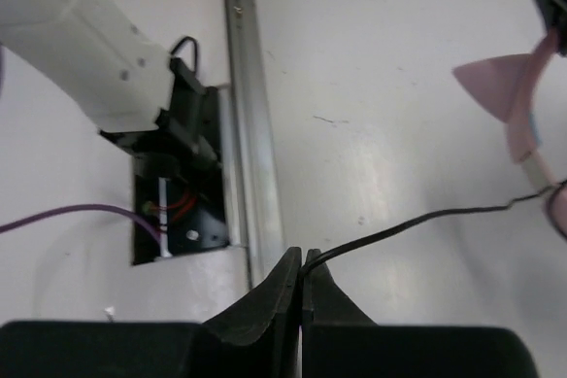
Under 8 cm from my fingertips to the pink headband?
No.

